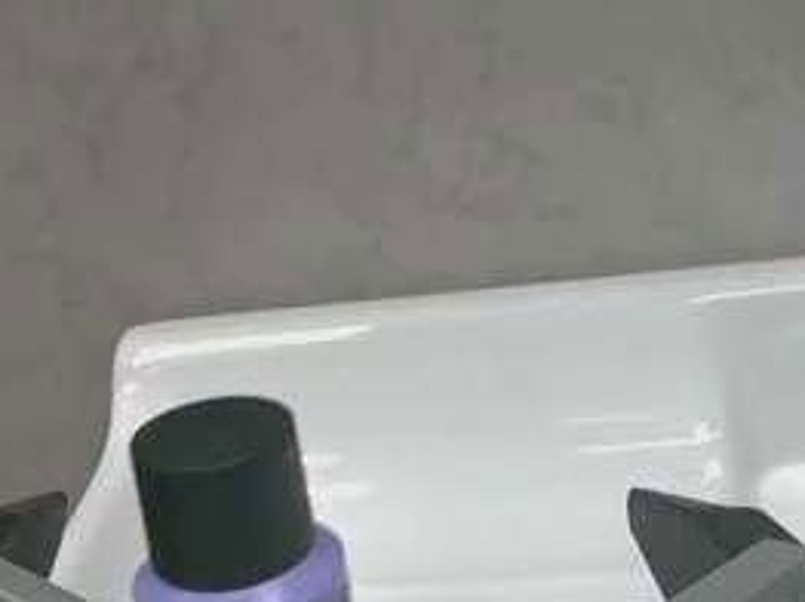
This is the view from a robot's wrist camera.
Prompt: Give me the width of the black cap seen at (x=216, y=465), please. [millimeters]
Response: 31 mm.

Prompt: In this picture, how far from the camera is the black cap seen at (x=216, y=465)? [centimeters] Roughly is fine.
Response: 22 cm.

